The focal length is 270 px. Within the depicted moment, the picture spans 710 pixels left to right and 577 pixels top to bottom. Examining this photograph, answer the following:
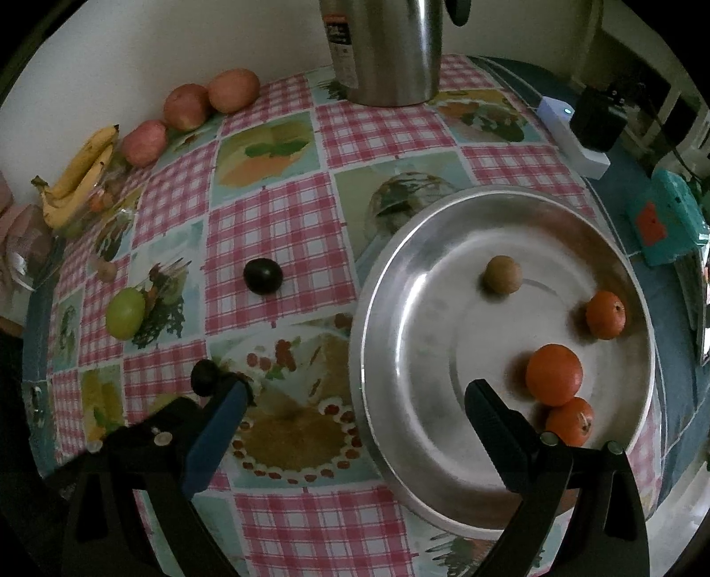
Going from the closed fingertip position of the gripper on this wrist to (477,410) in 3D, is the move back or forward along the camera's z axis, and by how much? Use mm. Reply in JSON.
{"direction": "back", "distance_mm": 30}

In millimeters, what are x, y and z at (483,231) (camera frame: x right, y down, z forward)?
(94, -54, 176)

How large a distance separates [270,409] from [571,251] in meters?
0.26

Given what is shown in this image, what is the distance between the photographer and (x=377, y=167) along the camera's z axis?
214 millimetres

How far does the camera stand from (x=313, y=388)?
172 mm

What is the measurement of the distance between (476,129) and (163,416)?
13.86 inches

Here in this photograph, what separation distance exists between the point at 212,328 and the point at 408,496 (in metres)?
0.18

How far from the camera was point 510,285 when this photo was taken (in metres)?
0.15

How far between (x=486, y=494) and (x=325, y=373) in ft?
0.44

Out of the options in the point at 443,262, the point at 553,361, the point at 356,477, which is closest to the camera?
the point at 553,361

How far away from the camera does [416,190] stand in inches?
7.96

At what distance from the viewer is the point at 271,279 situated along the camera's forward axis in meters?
0.18

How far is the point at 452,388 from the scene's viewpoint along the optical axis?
159 mm

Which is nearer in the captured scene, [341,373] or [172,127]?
[341,373]

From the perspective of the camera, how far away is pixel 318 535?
0.14 metres

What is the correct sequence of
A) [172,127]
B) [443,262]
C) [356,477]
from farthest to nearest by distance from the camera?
1. [172,127]
2. [443,262]
3. [356,477]

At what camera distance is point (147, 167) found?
0.29 metres

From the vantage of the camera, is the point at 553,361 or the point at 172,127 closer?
the point at 553,361

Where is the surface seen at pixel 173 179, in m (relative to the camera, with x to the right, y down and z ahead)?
(-0.221, -0.154, 0.254)

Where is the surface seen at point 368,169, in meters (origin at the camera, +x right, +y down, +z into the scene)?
(0.013, -0.116, 0.214)

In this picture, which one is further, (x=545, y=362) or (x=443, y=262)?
(x=443, y=262)

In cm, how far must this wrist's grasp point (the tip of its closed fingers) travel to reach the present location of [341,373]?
4.5

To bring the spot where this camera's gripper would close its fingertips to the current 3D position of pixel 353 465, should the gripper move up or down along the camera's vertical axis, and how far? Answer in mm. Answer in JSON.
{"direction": "down", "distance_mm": 67}

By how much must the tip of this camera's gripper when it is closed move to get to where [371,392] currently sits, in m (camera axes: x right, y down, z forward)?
(0.008, 0.010, 0.011)

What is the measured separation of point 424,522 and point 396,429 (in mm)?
75

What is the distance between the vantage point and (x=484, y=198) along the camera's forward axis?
0.16m

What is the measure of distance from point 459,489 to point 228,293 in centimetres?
21.7
